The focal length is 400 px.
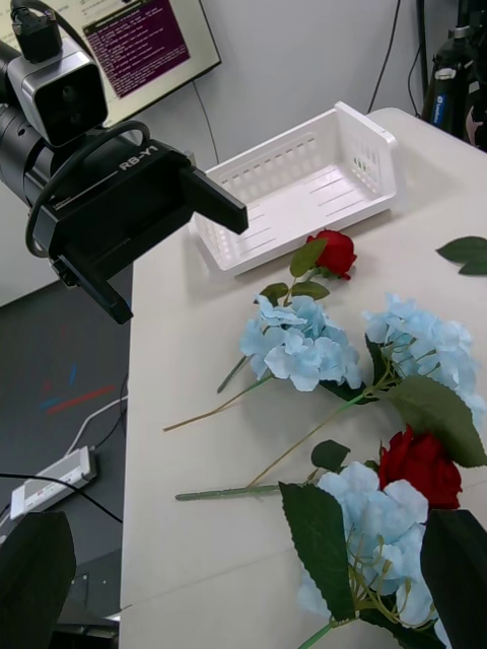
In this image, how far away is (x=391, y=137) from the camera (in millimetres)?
640

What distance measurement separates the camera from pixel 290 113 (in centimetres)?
221.1

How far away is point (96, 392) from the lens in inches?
72.97

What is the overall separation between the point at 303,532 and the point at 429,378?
0.608 feet

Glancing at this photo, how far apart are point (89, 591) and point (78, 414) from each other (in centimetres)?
85.7

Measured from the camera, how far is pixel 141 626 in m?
0.407

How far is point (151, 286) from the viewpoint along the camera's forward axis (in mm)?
848

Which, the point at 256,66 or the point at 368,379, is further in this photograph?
the point at 256,66

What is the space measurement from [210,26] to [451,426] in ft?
7.226

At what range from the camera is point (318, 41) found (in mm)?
2008

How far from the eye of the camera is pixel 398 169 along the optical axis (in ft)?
2.136

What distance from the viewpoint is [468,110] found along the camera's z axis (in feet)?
3.056

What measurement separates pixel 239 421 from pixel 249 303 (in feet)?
0.739

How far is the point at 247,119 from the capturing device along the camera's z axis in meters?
2.196

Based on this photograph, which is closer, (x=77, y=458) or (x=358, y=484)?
(x=358, y=484)

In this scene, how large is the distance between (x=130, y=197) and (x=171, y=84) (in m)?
1.975

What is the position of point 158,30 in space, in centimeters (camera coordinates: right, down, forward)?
(-35.9, -133.2, 177.8)

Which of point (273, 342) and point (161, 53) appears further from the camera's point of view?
point (161, 53)

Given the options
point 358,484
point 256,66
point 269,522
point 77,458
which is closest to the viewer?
point 358,484

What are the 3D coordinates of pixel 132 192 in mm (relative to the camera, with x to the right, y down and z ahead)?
(-70, -88, 262)

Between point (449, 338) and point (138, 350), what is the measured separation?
0.513 metres

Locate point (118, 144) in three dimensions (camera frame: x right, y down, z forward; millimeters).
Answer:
(-83, -125, 272)

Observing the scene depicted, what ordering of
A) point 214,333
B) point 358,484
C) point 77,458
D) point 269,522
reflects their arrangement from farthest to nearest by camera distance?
point 77,458 → point 214,333 → point 269,522 → point 358,484
